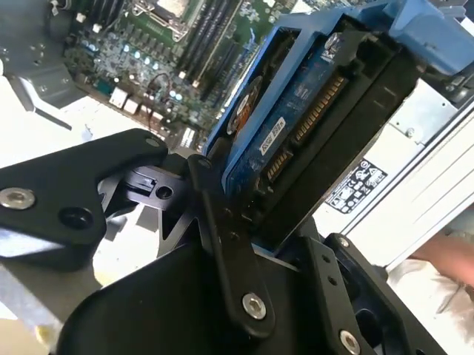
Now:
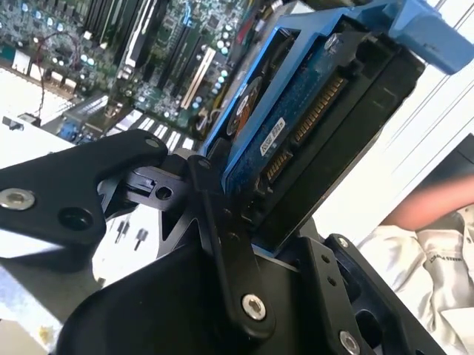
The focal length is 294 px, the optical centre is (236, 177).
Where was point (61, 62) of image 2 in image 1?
[151, 96]
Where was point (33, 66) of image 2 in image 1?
[128, 101]
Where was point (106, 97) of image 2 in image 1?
[188, 130]
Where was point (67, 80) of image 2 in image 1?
[154, 113]
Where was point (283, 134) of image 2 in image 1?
on the gripper
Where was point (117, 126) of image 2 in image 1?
hidden
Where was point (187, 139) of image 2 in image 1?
hidden
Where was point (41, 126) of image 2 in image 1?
hidden
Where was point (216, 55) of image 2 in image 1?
hidden
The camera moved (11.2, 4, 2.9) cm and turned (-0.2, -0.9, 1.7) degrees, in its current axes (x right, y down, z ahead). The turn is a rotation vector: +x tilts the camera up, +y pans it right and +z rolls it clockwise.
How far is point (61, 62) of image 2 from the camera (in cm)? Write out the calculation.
In image 1: (151, 96)
Lens distortion: small
With the camera's turn undone = (151, 96) rotated by (0.2, 0.9, -1.7) degrees = (154, 98)
Shift in x = 154 - 61 = 93 px
Pixels from centre = 154 - 236 = -82 px
Depth = (focal length · move right - pixels from centre · move ahead) / shift = (294 · 11.2 - (-82) · 2.9) / 93 = (3292.8 - (-237.8)) / 93 = 3530.6 / 93 = 38.0 cm
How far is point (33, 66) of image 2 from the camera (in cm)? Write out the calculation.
In image 1: (128, 101)
Lens distortion: small
With the camera's turn undone = (128, 101) rotated by (0.2, 0.9, -1.7) degrees = (131, 103)
Shift in x = 131 - 33 = 98 px
Pixels from centre = 131 - 236 = -105 px
Depth = (focal length · move right - pixels from centre · move ahead) / shift = (294 · 11.2 - (-105) · 2.9) / 98 = (3292.8 - (-304.5)) / 98 = 3597.3 / 98 = 36.7 cm
